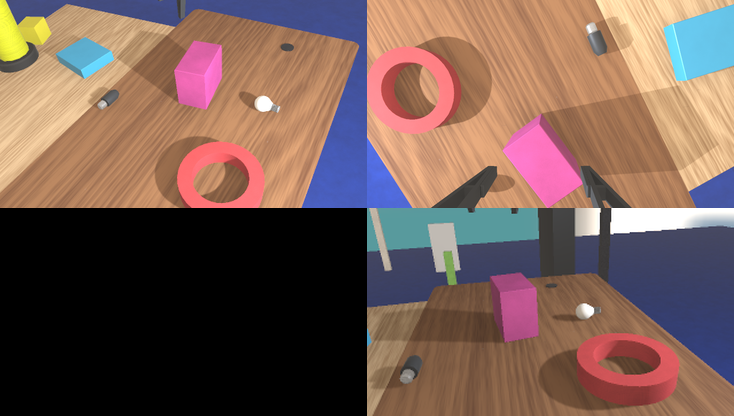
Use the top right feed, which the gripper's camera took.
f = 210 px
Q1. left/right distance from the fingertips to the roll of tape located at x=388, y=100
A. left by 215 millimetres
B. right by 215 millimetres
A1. A

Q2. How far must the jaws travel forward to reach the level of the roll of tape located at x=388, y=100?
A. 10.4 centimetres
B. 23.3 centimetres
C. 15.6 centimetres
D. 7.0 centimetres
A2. C

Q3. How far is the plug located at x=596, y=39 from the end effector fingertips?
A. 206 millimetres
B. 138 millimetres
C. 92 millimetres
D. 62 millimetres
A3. A

